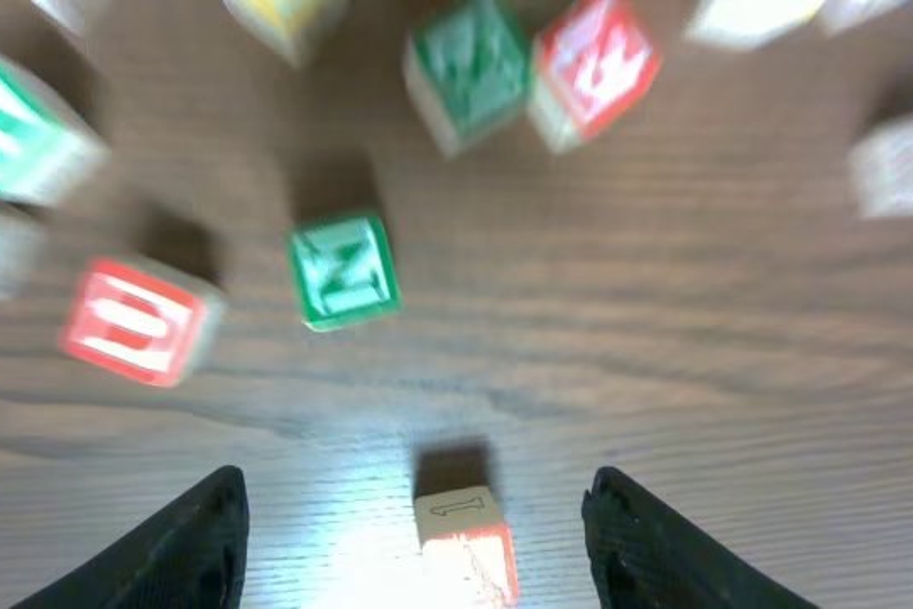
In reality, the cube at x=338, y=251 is 0.03 m wide.
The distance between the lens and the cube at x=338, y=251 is 0.16 m.
